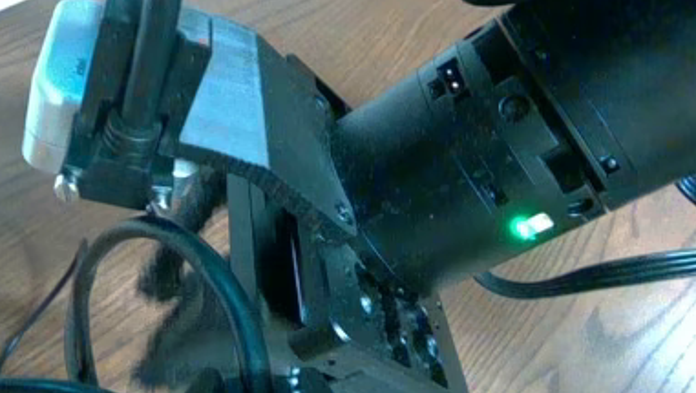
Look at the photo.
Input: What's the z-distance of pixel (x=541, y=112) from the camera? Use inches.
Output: roughly 5.6 inches
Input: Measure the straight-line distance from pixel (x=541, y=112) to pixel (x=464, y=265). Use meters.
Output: roughly 0.044 meters
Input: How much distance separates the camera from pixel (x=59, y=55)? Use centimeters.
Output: roughly 10.9 centimeters
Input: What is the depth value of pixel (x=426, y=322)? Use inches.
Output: roughly 6.8 inches
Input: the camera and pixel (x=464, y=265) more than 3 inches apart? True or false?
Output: true
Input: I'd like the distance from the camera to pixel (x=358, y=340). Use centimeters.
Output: roughly 13.9 centimeters
